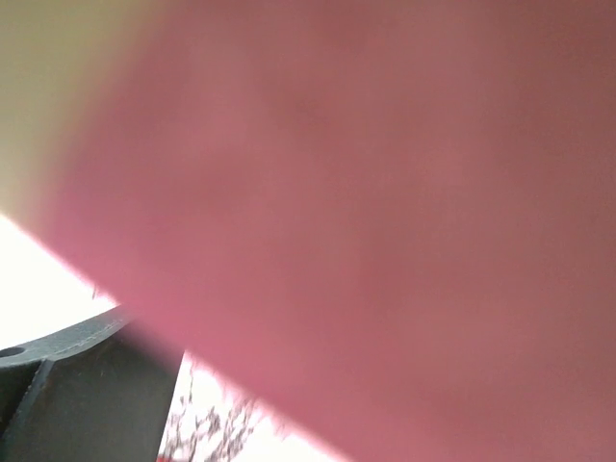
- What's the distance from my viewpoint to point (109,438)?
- ~87 mm
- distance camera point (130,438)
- ~97 mm
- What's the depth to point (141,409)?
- ~103 mm
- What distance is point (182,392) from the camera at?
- ~271 mm
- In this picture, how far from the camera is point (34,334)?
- ~270 mm
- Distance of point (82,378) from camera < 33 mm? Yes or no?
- no
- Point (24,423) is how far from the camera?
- ~62 mm
